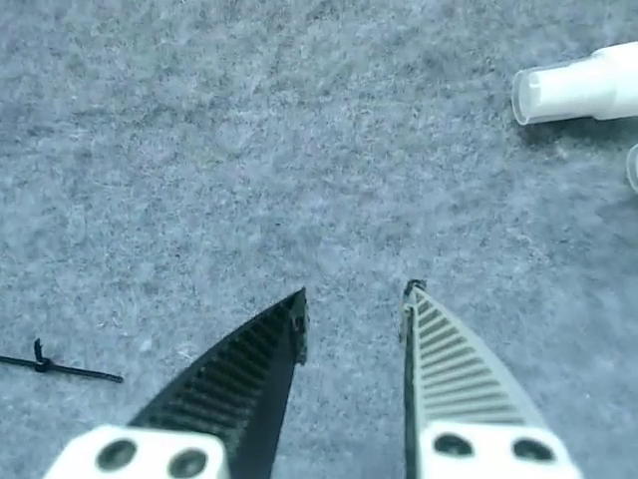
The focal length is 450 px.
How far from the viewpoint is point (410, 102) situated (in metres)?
0.165

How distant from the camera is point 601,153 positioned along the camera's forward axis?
0.516 ft

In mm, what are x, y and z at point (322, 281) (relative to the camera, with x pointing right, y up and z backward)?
(2, -16, -173)

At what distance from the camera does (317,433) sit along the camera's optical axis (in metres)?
0.176

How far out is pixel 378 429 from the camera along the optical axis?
0.566 feet

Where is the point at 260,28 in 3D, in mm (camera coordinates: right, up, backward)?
(-21, 80, -171)

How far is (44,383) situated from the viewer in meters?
0.190

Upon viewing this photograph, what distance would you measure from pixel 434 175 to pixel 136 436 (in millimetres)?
128

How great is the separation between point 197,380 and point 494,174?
0.124 m

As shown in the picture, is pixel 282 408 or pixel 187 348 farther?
pixel 187 348

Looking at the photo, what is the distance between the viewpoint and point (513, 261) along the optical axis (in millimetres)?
163

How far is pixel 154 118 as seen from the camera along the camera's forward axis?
0.178 metres

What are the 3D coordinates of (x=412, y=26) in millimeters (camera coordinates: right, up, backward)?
(34, 77, -164)

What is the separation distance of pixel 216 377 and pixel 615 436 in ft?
0.491

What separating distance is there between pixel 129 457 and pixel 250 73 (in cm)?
14.0

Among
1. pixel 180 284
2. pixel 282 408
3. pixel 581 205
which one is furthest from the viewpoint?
pixel 180 284

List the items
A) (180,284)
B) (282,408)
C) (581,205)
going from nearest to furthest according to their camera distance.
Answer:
(282,408) → (581,205) → (180,284)

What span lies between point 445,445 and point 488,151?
0.116m

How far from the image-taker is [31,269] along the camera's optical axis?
0.618 feet

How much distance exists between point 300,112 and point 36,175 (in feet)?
0.369

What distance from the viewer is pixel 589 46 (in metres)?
0.156

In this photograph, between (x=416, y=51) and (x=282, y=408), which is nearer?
(x=282, y=408)
